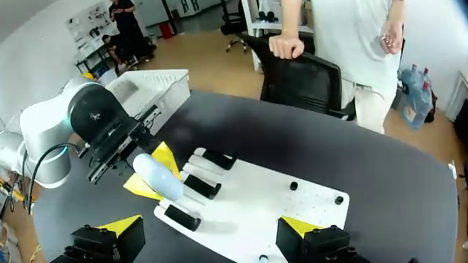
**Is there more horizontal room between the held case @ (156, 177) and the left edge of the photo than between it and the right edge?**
No

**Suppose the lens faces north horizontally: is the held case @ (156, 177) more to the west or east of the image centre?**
West

